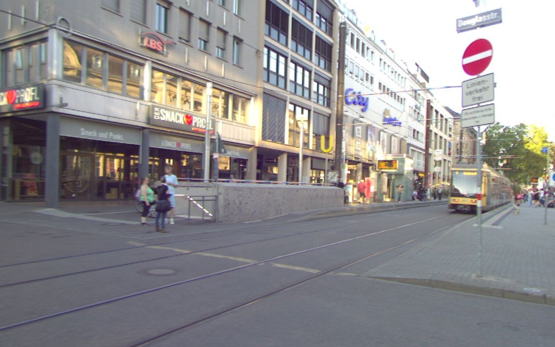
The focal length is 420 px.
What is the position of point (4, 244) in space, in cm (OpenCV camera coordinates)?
(-576, 145, 868)

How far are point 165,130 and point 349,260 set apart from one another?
57.4 feet

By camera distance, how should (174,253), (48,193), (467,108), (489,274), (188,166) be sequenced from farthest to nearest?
1. (188,166)
2. (48,193)
3. (174,253)
4. (467,108)
5. (489,274)

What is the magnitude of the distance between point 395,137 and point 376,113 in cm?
901

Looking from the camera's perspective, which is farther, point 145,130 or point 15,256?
point 145,130

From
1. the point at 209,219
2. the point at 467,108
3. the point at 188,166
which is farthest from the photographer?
the point at 188,166

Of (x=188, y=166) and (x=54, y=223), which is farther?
(x=188, y=166)

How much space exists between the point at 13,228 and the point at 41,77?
932 cm

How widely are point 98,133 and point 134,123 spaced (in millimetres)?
2164

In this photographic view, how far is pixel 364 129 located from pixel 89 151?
34.7 m

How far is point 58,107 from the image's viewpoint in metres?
17.7

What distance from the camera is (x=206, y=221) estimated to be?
14680mm

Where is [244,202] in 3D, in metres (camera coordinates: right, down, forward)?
(-1.34, 1.12, 16.92)

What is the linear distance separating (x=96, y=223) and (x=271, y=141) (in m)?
20.1

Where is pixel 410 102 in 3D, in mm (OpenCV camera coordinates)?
(21777, -11194, 70218)

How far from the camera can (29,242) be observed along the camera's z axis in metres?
9.02

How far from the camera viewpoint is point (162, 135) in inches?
919

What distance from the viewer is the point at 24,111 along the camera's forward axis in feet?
59.9

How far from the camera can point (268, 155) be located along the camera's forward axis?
1561 inches

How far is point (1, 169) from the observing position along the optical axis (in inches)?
790

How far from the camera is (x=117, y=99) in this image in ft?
66.3

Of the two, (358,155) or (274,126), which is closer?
(274,126)

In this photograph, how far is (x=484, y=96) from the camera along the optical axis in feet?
22.5
